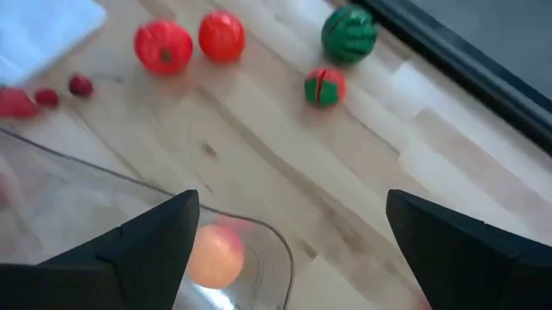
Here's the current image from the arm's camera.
In the real scene, the spot at pixel [160, 233] and the spot at pixel [498, 207] are separated by 358 millimetres, point to point.
The z-distance from the camera to the spot at pixel [160, 233] is 74 millimetres.
The z-distance from the camera to the spot at pixel [44, 184] is 279 millimetres.
Going straight from the spot at pixel [300, 170] to the spot at pixel [263, 50] covers 159 millimetres.
Of the spot at pixel [423, 265] and the spot at pixel [300, 170], the lower depth value goes to the spot at pixel [423, 265].
The spot at pixel [263, 50] sits 349 millimetres from the camera.
Measured from the camera, the spot at pixel [515, 127] is 335 millimetres away.
